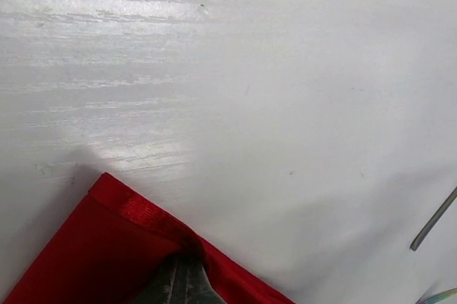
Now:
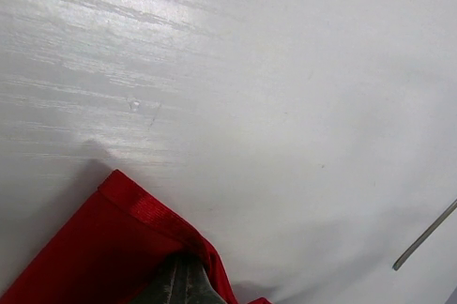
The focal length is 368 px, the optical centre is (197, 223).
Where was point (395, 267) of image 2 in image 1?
[413, 247]
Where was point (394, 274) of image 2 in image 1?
[414, 254]
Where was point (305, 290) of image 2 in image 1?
[308, 290]
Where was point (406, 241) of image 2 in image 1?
[421, 220]
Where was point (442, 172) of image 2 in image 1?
[447, 143]
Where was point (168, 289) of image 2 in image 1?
on the gripper
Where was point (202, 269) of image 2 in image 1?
on the gripper
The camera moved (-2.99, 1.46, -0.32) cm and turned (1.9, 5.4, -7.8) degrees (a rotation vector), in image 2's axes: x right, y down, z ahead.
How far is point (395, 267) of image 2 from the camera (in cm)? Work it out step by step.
Match in image 1: (413, 247)
Lens distortion: small
With the camera's turn undone = (413, 247) rotated by (-1.9, -5.4, 7.8) degrees = (364, 283)
Parallax in x = 364 - 395 = -31 px
Pixels from centre = 364 - 197 = 167 px
Depth = (focal length * move right - pixels from centre * move ahead) / parallax = (368 * (-2.99) - 167 * (-0.32)) / (-31) = (-1100.32 - (-53.44)) / (-31) = -1046.88 / (-31) = 33.8 cm
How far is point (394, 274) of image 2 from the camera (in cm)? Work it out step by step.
Match in image 1: (414, 254)
Lens distortion: small
With the camera's turn undone = (414, 254) rotated by (-1.9, -5.4, 7.8) degrees = (364, 290)
Parallax in x = 364 - 394 = -30 px
Pixels from centre = 364 - 197 = 167 px
Depth = (focal length * move right - pixels from centre * move ahead) / parallax = (368 * (-2.99) - 167 * (-0.32)) / (-30) = (-1100.32 - (-53.44)) / (-30) = -1046.88 / (-30) = 34.9 cm
